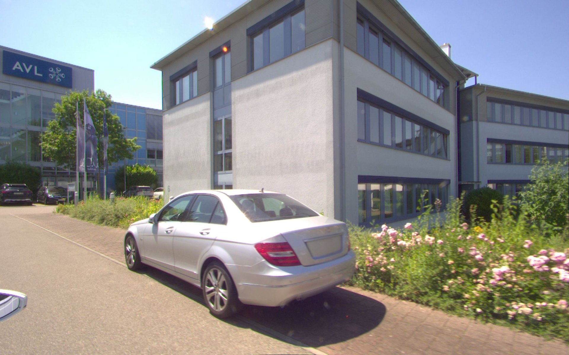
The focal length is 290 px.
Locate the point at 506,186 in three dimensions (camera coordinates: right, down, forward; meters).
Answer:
(18.33, 0.29, 24.02)

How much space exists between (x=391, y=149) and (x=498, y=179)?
16.3m

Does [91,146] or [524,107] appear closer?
[91,146]

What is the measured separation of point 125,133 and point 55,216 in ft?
73.4

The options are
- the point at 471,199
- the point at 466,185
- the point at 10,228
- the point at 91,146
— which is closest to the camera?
the point at 10,228

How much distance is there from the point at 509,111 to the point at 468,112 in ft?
21.3

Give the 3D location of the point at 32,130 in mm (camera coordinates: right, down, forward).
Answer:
(-27155, -5421, 31268)

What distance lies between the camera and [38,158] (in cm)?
3338

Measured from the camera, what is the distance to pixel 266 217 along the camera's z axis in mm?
3470

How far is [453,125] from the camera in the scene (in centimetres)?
2037

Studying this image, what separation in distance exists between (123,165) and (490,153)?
39.6 metres

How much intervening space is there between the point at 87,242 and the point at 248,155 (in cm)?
689

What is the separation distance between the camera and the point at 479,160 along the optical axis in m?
22.4

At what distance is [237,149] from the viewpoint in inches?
531

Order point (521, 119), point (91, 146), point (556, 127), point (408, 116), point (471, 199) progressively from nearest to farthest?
point (408, 116), point (91, 146), point (471, 199), point (521, 119), point (556, 127)

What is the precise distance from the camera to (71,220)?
12.2m

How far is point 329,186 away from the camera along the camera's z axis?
9.93 metres

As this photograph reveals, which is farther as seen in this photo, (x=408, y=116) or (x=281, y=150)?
(x=408, y=116)

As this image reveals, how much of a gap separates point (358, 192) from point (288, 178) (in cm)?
268

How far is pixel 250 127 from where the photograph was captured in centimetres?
1288

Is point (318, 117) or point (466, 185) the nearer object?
point (318, 117)

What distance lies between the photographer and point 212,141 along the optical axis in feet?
49.8

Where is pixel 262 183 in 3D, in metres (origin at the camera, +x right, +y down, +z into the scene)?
(-0.94, 0.01, 12.34)
